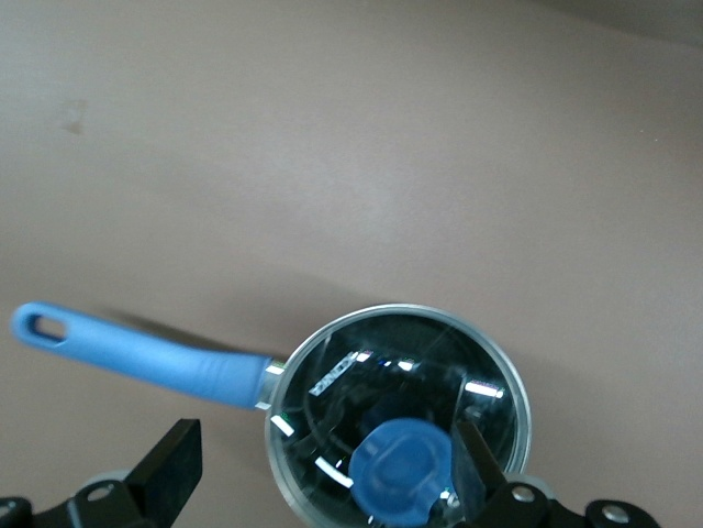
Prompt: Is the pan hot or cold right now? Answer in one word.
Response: Unknown

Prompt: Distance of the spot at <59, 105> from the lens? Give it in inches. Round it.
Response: 14 inches

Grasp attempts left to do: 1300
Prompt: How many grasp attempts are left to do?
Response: There are 1300 grasp attempts left to do.

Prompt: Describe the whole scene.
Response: A pan with a blue handle and a clear lid with a blue knob sits on a plain beige surface. Two dark gripper jaws reach in from the bottom of the picture, and the one on the right overlaps the lid. Bright lights are reflected in the lid.

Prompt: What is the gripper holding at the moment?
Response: The gripper doesn't appear to be holding anything, as its jaws are open.

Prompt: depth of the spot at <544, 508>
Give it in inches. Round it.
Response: 4 inches

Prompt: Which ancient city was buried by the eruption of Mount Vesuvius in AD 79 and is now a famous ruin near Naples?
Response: Pompeii was buried by the eruption of Mount Vesuvius in AD 79.

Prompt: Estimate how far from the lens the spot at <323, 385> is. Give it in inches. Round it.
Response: 11 inches

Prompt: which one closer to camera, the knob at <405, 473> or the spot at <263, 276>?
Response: The knob at <405, 473>

